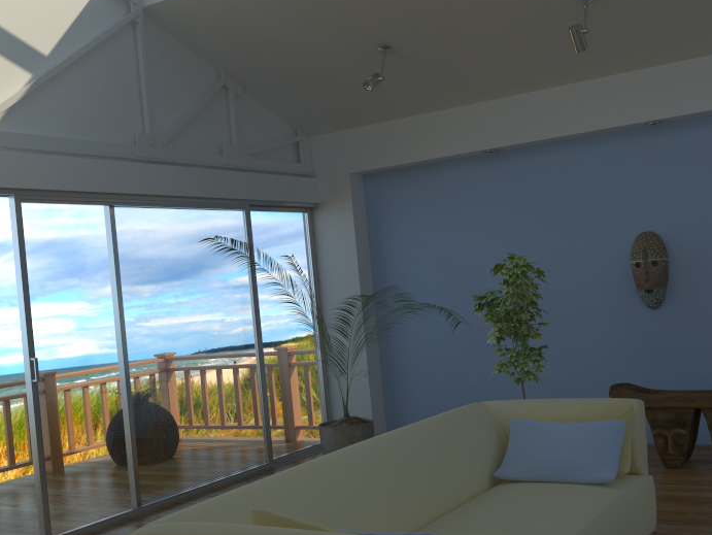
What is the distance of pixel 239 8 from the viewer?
5.95 metres

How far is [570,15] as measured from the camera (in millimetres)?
5645

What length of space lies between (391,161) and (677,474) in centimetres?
317

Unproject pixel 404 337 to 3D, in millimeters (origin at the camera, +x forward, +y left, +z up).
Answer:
(7374, -391, -567)

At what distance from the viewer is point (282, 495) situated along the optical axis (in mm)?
3047

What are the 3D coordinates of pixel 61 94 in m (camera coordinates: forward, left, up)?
(5.49, 1.76, 1.03)

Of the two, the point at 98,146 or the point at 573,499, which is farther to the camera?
the point at 98,146

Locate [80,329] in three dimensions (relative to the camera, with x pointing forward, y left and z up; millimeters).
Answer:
(5409, 1627, -366)

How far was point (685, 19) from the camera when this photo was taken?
5.55 meters

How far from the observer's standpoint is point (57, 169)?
528cm

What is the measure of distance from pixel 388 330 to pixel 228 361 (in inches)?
60.2

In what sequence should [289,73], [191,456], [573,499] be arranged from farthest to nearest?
[289,73]
[191,456]
[573,499]

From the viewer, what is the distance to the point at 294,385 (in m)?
7.19

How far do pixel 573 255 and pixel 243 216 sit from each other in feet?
7.96

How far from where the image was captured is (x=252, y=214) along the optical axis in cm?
696

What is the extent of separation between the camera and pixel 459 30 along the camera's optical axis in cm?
591

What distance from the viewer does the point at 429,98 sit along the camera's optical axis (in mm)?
6763

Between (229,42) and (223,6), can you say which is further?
(229,42)

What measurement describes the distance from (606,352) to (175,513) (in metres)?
4.40

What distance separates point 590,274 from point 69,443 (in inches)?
146

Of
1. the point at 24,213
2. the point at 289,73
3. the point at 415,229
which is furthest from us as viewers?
the point at 415,229

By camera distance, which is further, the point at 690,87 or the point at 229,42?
the point at 229,42

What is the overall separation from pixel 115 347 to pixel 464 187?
9.63 ft
